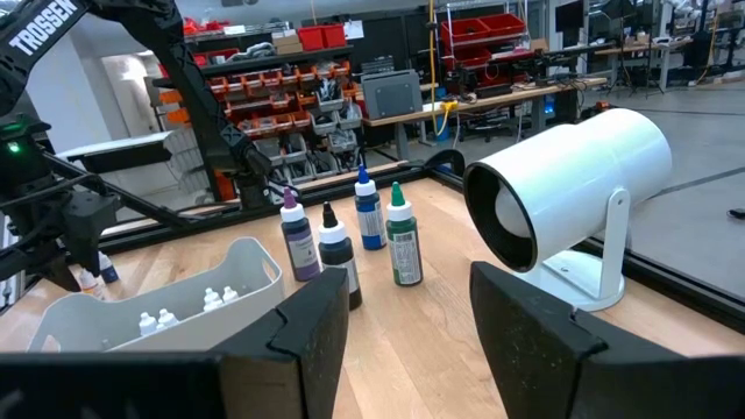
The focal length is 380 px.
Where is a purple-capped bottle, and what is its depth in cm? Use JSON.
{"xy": [296, 226], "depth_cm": 45.8}
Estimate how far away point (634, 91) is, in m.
4.555
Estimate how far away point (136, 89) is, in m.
4.176
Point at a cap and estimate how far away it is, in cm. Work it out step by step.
Position in the image: (399, 207)
Opposite edges: (393, 184), (402, 221)
Size in the image = sqrt((402 - 393)**2 + (221 - 184)**2) = 38 px
True size ~ 4.0 cm
Depth = focal length * true size / size in the image = 380 * 4.0 / 38 = 40.0 cm
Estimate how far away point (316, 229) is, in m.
0.626
